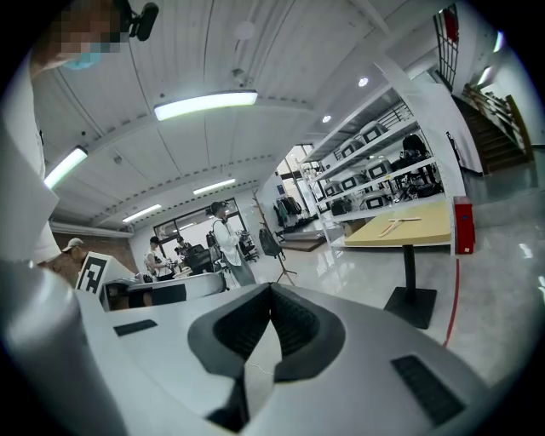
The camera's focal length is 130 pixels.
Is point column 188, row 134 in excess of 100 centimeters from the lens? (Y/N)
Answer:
Y
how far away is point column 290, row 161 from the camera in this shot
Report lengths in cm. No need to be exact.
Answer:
580 centimeters
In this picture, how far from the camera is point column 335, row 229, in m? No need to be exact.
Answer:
2.94 meters
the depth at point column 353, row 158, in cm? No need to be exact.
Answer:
151 centimeters
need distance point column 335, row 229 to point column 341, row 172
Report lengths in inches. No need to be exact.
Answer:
56 inches
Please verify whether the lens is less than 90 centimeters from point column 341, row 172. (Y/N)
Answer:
N
